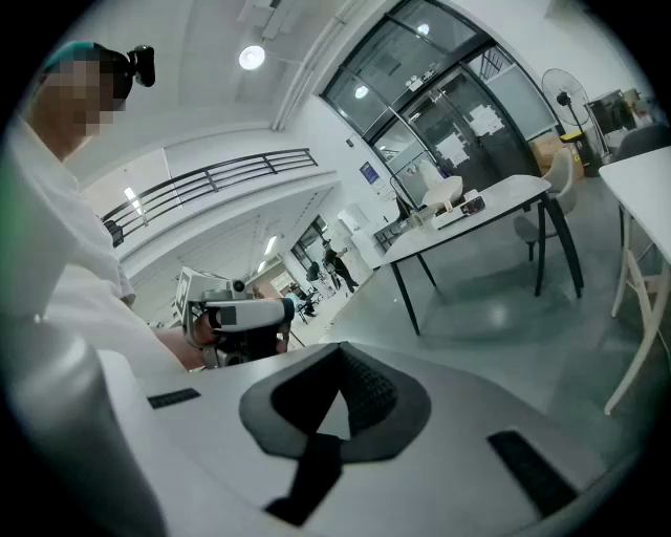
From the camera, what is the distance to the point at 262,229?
362.8cm

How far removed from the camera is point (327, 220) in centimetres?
462.3

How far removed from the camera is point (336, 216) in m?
4.36

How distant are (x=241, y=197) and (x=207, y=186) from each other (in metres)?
0.68

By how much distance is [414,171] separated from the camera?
2.71 metres

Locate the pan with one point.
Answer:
[444,193]

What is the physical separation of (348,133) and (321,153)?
90.3 centimetres

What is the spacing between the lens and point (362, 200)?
364.4cm

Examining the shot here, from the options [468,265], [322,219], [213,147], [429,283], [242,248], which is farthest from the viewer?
[322,219]

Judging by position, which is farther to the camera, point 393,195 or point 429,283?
point 393,195

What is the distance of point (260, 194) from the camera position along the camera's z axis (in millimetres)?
2588

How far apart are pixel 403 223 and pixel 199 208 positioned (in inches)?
151.43

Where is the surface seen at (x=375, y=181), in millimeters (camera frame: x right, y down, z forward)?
(834, -1908, 3214)

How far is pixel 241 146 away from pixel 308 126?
5.765ft

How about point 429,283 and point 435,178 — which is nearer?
point 429,283

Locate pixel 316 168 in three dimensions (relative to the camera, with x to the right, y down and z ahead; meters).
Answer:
(-0.537, -2.414, 3.450)

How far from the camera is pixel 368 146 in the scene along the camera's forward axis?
3.00m

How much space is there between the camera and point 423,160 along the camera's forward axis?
2299 mm
